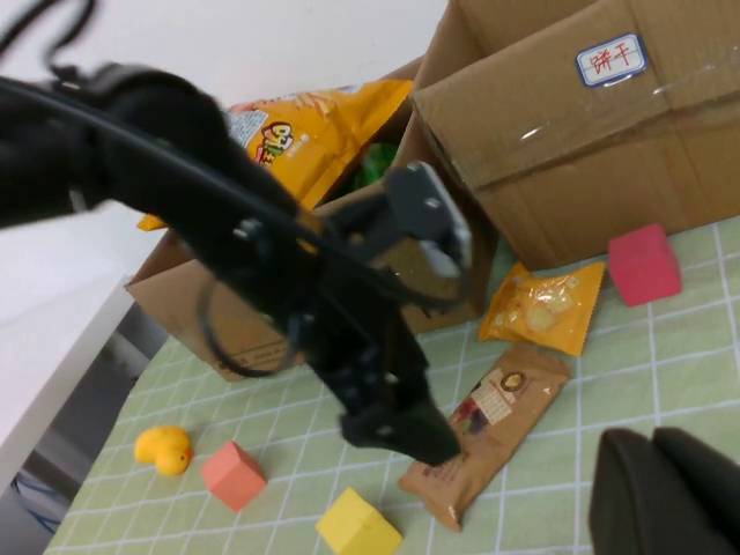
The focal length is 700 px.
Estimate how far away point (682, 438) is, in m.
0.110
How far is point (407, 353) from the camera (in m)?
0.398
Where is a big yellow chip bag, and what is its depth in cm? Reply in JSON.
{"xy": [306, 135], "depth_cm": 57.5}
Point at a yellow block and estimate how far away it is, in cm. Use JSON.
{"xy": [353, 528], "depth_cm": 45.7}
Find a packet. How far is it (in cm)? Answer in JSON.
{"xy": [523, 382], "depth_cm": 49.5}
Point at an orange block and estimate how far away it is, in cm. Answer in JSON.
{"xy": [232, 474], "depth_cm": 57.8}
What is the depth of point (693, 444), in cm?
10.7
